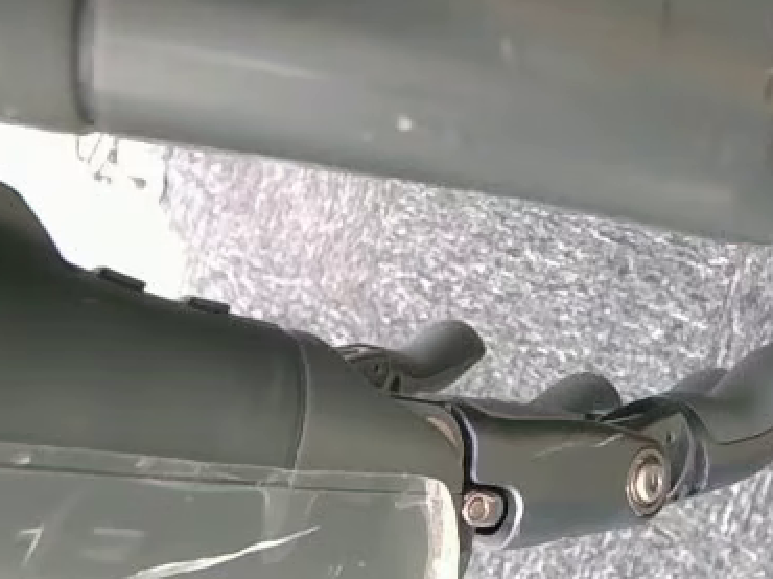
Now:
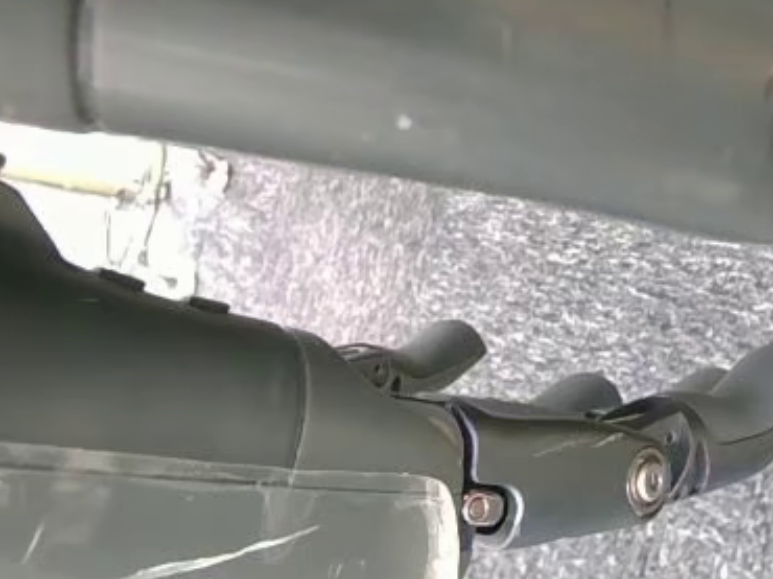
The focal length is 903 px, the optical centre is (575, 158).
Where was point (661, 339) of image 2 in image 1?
[618, 284]
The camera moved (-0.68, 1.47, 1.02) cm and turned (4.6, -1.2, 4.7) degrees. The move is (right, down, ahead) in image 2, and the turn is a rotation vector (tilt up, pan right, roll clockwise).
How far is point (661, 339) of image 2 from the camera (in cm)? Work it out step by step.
Same point in image 1: (618, 284)
Lens distortion: small
Corrected for the turn = (618, 284) rotated by (-4.6, 1.2, -4.7) degrees = (651, 354)
Parallax in y = 354 - 339 = 15 px
Pixels from centre = 354 - 158 = 196 px
Depth = (focal length × move down - pixels from centre × move ahead) / parallax = (903 × 1.47 - 196 × 1.02) / 15 = (1327.41 - 199.92) / 15 = 1127.49 / 15 = 75.2 cm
